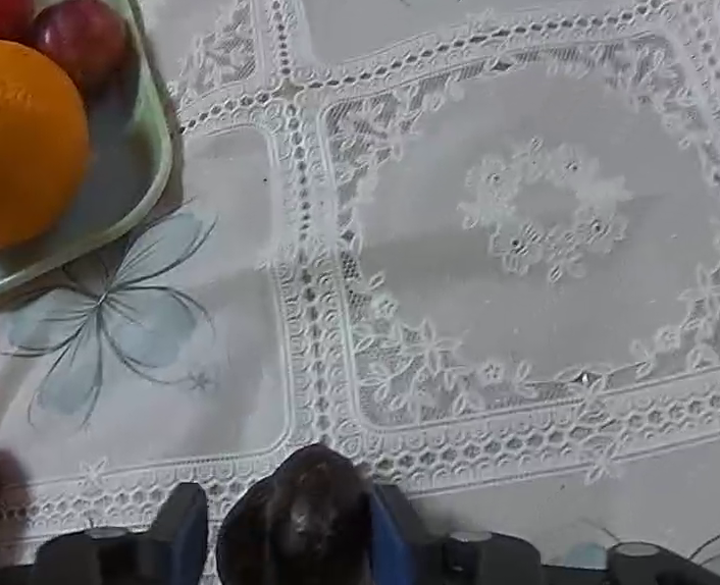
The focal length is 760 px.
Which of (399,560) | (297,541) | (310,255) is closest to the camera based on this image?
(399,560)

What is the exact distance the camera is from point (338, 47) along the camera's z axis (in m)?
0.246

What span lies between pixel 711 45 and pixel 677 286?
81 millimetres

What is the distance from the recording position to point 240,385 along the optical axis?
0.201 meters

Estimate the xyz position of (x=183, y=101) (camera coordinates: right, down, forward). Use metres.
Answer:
(-0.060, -0.066, 0.251)

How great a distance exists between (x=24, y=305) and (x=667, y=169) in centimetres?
20.4

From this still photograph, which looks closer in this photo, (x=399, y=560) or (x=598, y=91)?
(x=399, y=560)

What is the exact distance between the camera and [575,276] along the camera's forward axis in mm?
196

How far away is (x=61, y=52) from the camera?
24.5cm

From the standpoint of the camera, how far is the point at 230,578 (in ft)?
0.443

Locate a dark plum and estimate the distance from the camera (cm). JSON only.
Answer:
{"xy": [293, 545], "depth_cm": 12.9}

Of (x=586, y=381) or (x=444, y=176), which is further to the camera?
(x=444, y=176)

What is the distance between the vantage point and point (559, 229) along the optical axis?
20.2cm

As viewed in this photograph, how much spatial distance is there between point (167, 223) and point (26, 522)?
0.102m

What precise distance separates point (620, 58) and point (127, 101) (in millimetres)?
168

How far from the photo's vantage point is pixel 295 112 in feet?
0.781

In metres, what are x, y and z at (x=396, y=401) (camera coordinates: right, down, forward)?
(0.009, 0.027, 0.191)

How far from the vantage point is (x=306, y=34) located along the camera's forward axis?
0.251 m
